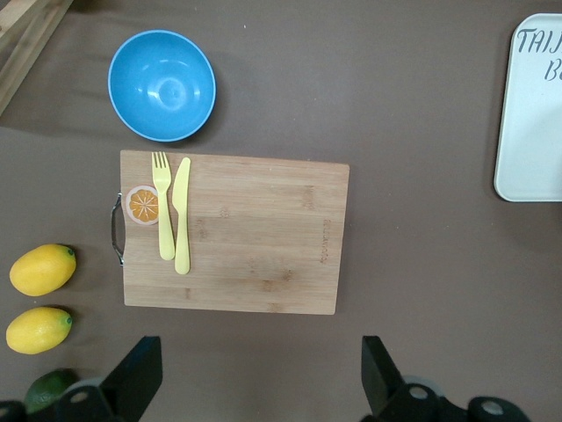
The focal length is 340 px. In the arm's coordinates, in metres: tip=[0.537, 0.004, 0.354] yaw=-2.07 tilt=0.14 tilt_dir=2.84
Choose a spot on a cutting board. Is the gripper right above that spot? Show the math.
Cutting board: pixel (266, 217)
Spot straight below the gripper: (269, 205)
Error right in the picture ≈ -0.006 m
Error up in the picture ≈ -0.019 m
Picture right, in the arm's axes = (cos(yaw), sin(yaw)) = (cos(-2.07), sin(-2.07)) = (-0.479, -0.878)
Picture up, in the arm's axes = (-sin(yaw), cos(yaw)) = (0.878, -0.479)
Move = error right × picture right + error up × picture up = -0.006 × (-0.479, -0.878) + (-0.019) × (0.878, -0.479) = (-0.014, 0.014) m
Goal = tip + move = (0.537, 0.004) + (-0.014, 0.014) = (0.523, 0.018) m
Length of the move = √((-0.014)² + 0.014²) = 0.01980 m
Lined up (within 0.02 m)? 0.01980 < 0.02, so yes
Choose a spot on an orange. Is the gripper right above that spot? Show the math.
Orange: pixel (141, 201)
Spot straight below the gripper: (269, 205)
Error right in the picture ≈ -0.184 m
Error up in the picture ≈ 0.011 m
Picture right, in the arm's axes = (cos(yaw), sin(yaw)) = (cos(-2.07), sin(-2.07)) = (-0.479, -0.878)
Picture up, in the arm's axes = (-sin(yaw), cos(yaw)) = (0.878, -0.479)
Move = error right × picture right + error up × picture up = -0.184 × (-0.479, -0.878) + 0.011 × (0.878, -0.479) = (0.098, 0.156) m
Goal = tip + move = (0.537, 0.004) + (0.098, 0.156) = (0.635, 0.160) m
Length of the move = √(0.098² + 0.156²) = 0.184 m
Lined up (within 0.02 m)? 0.184 ≥ 0.02, so no
